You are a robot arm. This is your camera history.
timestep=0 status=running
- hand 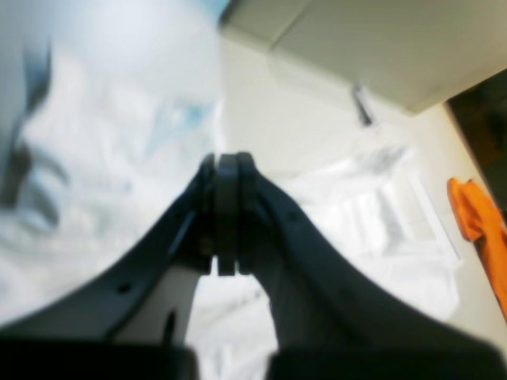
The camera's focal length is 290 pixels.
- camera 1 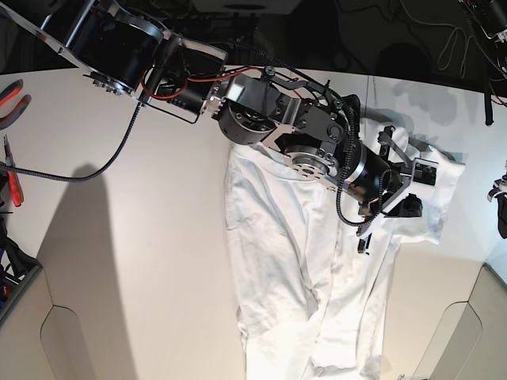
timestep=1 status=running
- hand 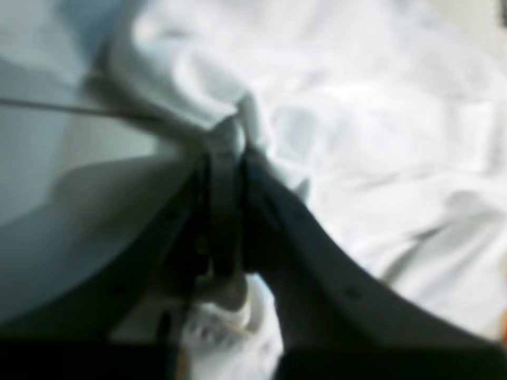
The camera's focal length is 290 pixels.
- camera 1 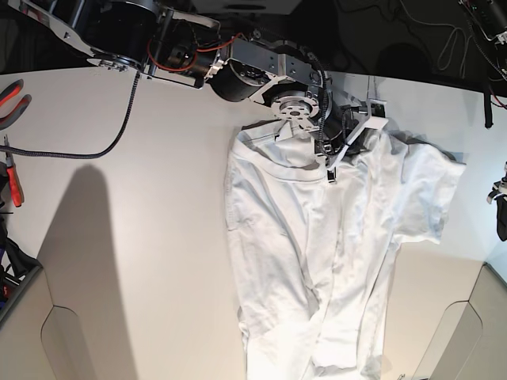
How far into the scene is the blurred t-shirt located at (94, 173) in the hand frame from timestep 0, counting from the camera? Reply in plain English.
It's roughly 224 millimetres from the lens.
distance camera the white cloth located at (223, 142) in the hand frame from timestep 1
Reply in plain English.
Approximately 112 millimetres.
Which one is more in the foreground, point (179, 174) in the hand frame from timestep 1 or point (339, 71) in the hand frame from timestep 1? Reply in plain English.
Point (179, 174) in the hand frame from timestep 1.
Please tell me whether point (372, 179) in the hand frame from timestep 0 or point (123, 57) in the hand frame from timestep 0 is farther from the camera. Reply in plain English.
Point (372, 179) in the hand frame from timestep 0 is more distant.
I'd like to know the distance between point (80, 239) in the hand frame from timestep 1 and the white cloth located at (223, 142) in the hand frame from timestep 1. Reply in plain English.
Just about 62 millimetres.
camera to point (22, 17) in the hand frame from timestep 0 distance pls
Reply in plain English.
I'd estimate 221 millimetres.
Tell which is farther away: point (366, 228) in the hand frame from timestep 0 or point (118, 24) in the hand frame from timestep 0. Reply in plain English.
The more distant is point (366, 228) in the hand frame from timestep 0.
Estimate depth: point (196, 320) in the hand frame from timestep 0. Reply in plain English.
Around 242 millimetres.
